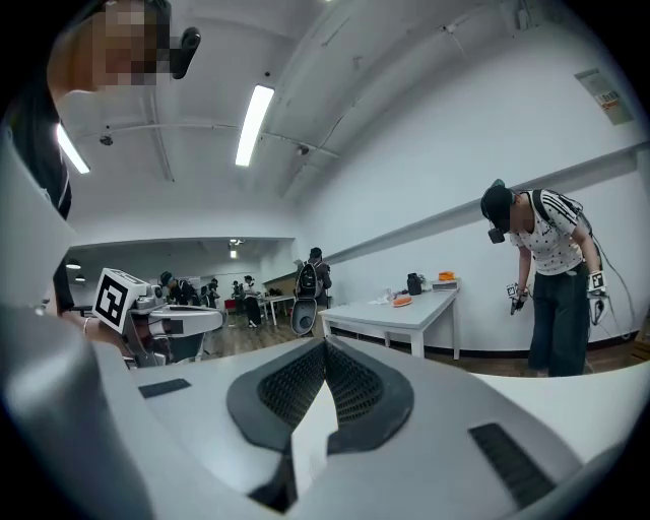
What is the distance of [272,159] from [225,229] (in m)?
1.640

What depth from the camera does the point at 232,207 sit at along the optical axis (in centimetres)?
285.4

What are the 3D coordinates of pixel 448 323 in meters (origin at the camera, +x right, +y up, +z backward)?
(1.274, -0.651, -1.289)

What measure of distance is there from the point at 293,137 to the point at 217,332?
4.660m

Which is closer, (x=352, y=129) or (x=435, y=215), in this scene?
(x=435, y=215)

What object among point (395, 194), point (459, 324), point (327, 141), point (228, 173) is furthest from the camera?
point (228, 173)

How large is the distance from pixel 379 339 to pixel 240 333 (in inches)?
125.32

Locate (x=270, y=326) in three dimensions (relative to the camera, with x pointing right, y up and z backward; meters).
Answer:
(-1.482, -1.741, -3.774)

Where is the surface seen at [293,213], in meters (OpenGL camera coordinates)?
(-0.806, 1.147, -3.571)

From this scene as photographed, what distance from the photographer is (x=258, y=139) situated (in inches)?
73.92

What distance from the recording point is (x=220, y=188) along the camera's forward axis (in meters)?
2.723

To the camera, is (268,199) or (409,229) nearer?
(409,229)

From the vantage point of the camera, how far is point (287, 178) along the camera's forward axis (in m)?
2.990

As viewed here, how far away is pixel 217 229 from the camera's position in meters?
2.690

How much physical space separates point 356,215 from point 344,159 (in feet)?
3.248

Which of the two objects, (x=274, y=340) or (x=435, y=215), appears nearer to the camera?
(x=435, y=215)

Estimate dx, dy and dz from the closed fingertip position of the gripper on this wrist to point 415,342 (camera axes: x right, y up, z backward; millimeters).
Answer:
(469, -369, -566)

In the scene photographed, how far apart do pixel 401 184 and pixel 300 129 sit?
1739 millimetres

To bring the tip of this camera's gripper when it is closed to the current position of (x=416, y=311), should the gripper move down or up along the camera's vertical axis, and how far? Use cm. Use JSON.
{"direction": "down", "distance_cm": 26.2}

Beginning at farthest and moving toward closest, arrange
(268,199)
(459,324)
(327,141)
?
(268,199) → (327,141) → (459,324)

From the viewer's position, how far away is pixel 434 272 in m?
1.430

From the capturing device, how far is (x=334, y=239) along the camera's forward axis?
257.0cm

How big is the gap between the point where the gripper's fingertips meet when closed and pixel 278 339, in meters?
3.250

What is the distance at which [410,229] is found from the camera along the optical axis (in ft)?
5.271

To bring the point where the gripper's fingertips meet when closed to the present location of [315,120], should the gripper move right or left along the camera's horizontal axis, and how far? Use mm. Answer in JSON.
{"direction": "left", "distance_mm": 154}

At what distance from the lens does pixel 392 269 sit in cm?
185.9

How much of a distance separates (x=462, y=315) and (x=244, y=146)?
3158mm
